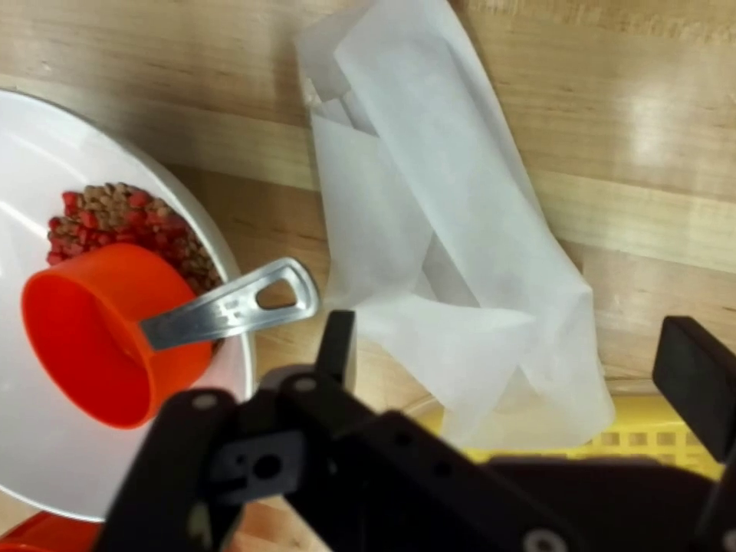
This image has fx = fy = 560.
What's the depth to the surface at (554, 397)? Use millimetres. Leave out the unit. 238
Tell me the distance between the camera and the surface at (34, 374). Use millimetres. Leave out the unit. 278
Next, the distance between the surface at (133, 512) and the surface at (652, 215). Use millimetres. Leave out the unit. 201
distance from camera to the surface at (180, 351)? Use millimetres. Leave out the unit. 227
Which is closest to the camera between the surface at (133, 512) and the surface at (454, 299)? surface at (133, 512)
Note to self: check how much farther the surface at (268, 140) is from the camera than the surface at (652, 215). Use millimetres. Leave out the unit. 34
